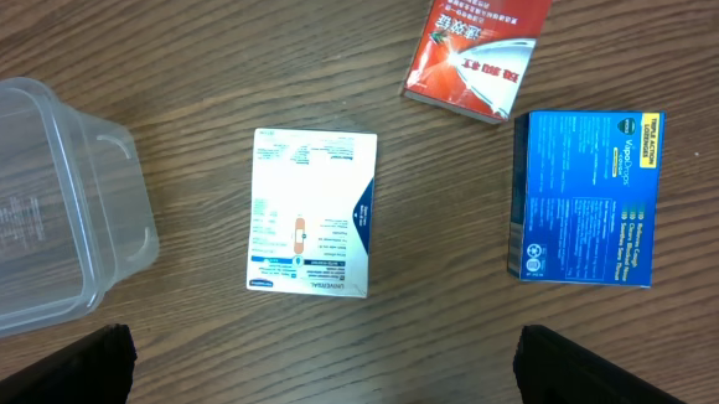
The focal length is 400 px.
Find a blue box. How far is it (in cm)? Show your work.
Pixel: (588, 153)
Edge pixels: (581, 283), (590, 111)
Size in the image = sqrt((590 - 581)^2 + (283 - 111)^2) = 172 px
Physical size: about 11.2 cm
Distance = focal length * physical size / size in the image = 400 * 11.2 / 172 = 26.0 cm
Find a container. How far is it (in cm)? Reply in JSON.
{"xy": [42, 233], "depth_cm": 32.0}
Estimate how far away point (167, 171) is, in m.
0.309
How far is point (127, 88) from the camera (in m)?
0.309
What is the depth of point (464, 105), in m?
0.260
